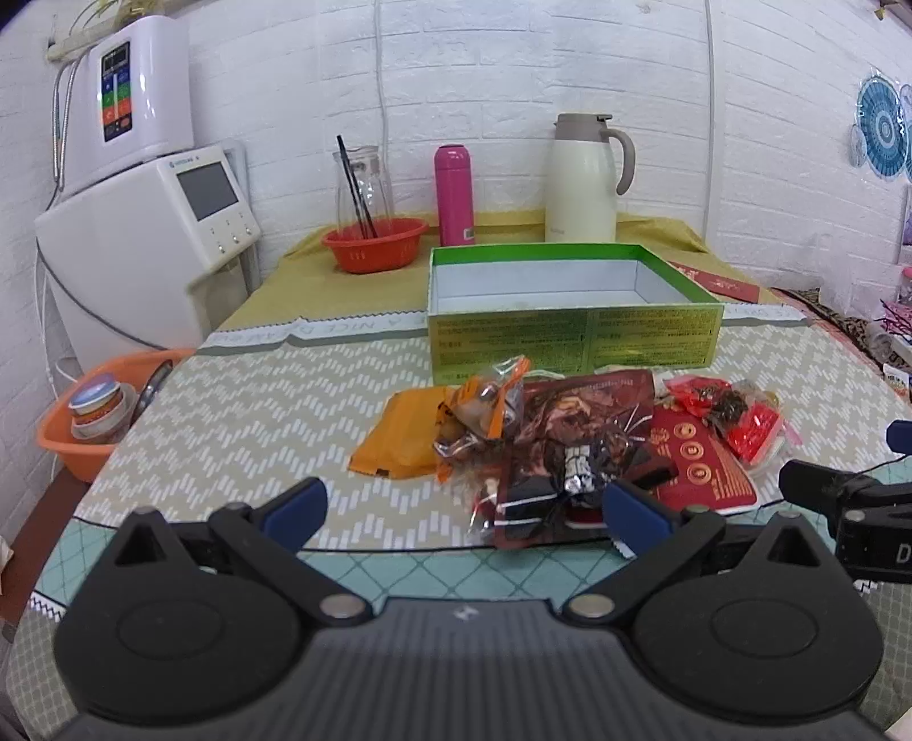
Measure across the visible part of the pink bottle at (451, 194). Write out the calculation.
Actual size ≈ 6.3 cm
Edge pixels: (436, 196), (472, 193)
Size in pixels = √((472 - 436)² + (196 - 193)²) = 36 px
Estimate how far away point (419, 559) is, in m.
0.23
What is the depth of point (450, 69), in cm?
64.3
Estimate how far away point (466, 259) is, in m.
0.54
